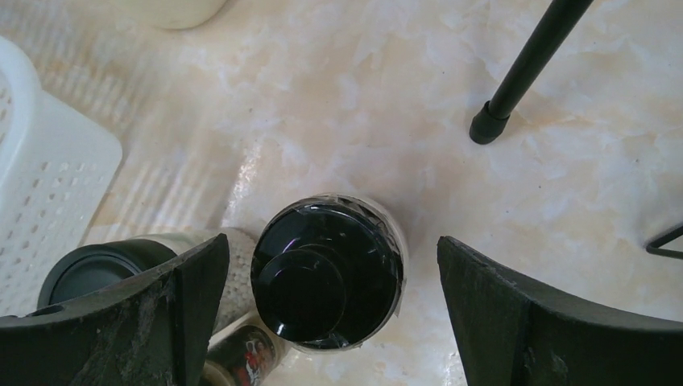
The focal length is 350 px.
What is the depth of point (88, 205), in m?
0.250
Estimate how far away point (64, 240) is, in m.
0.241
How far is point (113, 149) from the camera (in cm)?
24.9
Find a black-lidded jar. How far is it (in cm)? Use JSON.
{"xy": [316, 277], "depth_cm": 9.2}
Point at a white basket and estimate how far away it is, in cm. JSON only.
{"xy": [60, 153], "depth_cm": 19.8}
